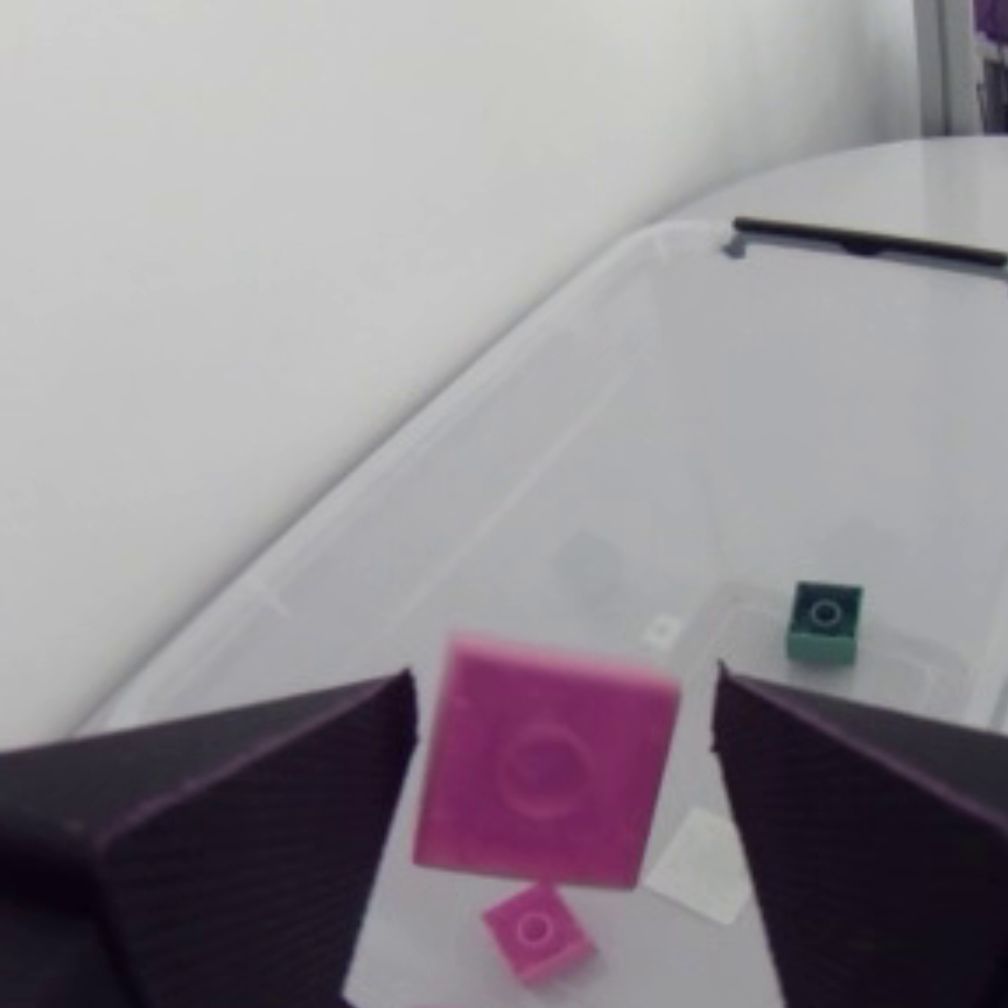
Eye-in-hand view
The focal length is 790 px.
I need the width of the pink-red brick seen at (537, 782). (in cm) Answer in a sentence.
Edge to edge, the pink-red brick seen at (537, 782) spans 3.0 cm.
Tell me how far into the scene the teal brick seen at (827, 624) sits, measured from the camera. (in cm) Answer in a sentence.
From where the picture was taken, the teal brick seen at (827, 624) is about 33.0 cm away.
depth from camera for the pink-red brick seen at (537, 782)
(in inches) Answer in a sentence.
The pink-red brick seen at (537, 782) appears at a camera distance of 3.9 in.
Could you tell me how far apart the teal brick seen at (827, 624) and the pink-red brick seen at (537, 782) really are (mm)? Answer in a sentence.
The segment joining the teal brick seen at (827, 624) and the pink-red brick seen at (537, 782) has a length of 262 mm.
